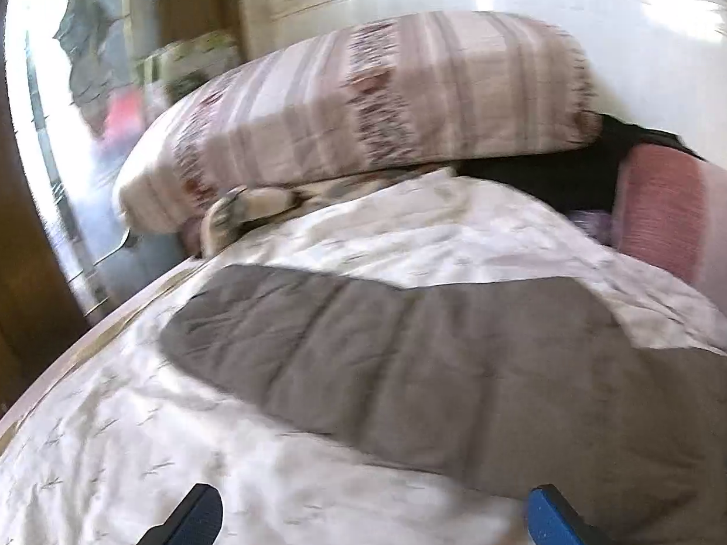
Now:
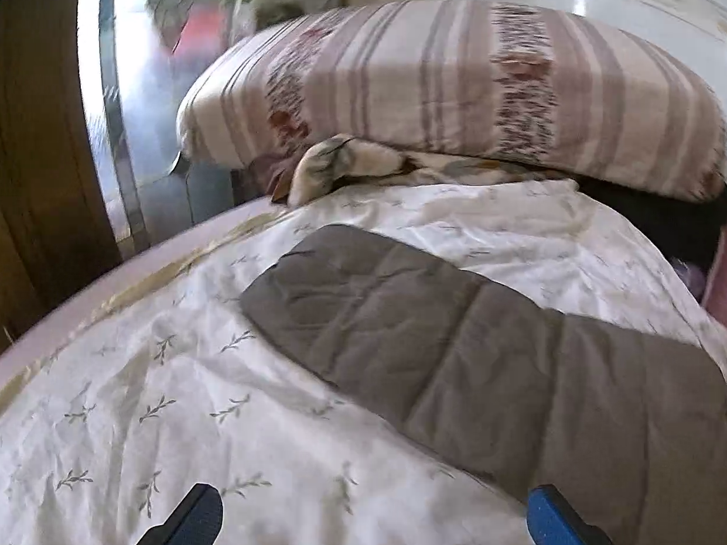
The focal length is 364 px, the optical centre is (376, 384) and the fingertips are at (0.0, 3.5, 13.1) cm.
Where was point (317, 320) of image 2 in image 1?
[206, 342]
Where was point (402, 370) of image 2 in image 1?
[261, 366]
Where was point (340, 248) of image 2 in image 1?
[229, 284]
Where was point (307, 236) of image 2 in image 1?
[209, 280]
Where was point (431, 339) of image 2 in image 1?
[288, 336]
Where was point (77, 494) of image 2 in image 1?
[52, 493]
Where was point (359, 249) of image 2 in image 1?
[244, 280]
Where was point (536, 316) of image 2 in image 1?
[389, 296]
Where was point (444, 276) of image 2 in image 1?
[311, 285]
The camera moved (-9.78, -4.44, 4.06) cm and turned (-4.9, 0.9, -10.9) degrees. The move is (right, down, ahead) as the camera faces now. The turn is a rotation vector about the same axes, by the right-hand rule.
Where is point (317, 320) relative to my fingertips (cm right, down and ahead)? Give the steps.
Match in image 1: (206, 342)
Lens distortion: too large to triangulate
Depth: about 23.9 cm
Right of the camera = (x - centre x) * depth / focal length = (317 - 376) * 23.9 / 364 = -3.9 cm
Down from the camera = (y - centre y) * depth / focal length = (320 - 384) * 23.9 / 364 = -4.2 cm
From the fingertips = (right, down, depth) - fingertips = (-3.9, -4.2, 23.9) - (0.0, 3.5, 13.1) = (-3.9, -7.7, 10.8) cm
Between the fingers? no
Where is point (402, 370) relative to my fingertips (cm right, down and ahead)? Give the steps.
Match in image 1: (261, 366)
Lens distortion: small
Corrected for the turn = (261, 366) rotated by (4.9, -0.9, 10.9) degrees = (262, 312)
Disparity in x = 262 - 402 = -140 px
Pixels from centre = 262 - 376 = -114 px
Depth = (focal length * move right - pixels from centre * move ahead) / disparity = (364 * (-9.78) - (-114) * 4.06) / (-140) = (-3559.92 - (-462.84)) / (-140) = -3097.08 / (-140) = 22.1 cm
Right of the camera = (x - centre x) * depth / focal length = (402 - 376) * 22.1 / 364 = 1.6 cm
Down from the camera = (y - centre y) * depth / focal length = (370 - 384) * 22.1 / 364 = -0.9 cm
From the fingertips = (right, down, depth) - fingertips = (1.6, -0.9, 22.1) - (0.0, 3.5, 13.1) = (1.6, -4.4, 9.0) cm
Between the fingers? no
